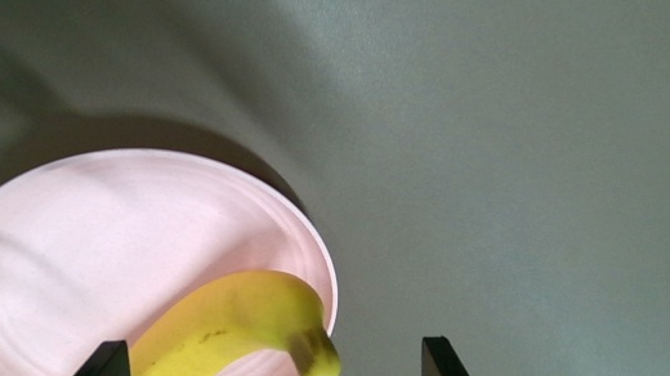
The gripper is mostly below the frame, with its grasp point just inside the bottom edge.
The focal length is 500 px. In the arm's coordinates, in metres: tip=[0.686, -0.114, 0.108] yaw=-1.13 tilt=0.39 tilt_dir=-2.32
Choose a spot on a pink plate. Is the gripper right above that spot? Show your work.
Pink plate: pixel (81, 250)
Where the gripper would land: (255, 208)
Gap right in the image ≈ -0.088 m
Gap up in the image ≈ -0.017 m
Image right, in the arm's axes = (cos(yaw), sin(yaw)) = (cos(-1.13), sin(-1.13)) = (0.427, -0.904)
Image up, in the arm's axes = (-sin(yaw), cos(yaw)) = (0.904, 0.427)
Move = gap right * image right + gap up * image up = -0.088 * (0.427, -0.904) + (-0.017) * (0.904, 0.427) = (-0.053, 0.072) m
New position = tip + move = (0.686, -0.114) + (-0.053, 0.072) = (0.633, -0.042) m
Length of the move = sqrt((-0.053)^2 + 0.072^2) = 0.089 m
Lined up (within 0.02 m)? 0.089 >= 0.02, so no
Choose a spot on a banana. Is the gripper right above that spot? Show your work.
Banana: pixel (245, 312)
Where the gripper would land: (255, 208)
Gap right in the image ≈ -0.008 m
Gap up in the image ≈ -0.032 m
Image right, in the arm's axes = (cos(yaw), sin(yaw)) = (cos(-1.13), sin(-1.13)) = (0.427, -0.904)
Image up, in the arm's axes = (-sin(yaw), cos(yaw)) = (0.904, 0.427)
Move = gap right * image right + gap up * image up = -0.008 * (0.427, -0.904) + (-0.032) * (0.904, 0.427) = (-0.032, -0.006) m
New position = tip + move = (0.686, -0.114) + (-0.032, -0.006) = (0.654, -0.120) m
Length of the move = sqrt((-0.032)^2 + (-0.006)^2) = 0.033 m
Lined up (within 0.02 m)? 0.033 >= 0.02, so no
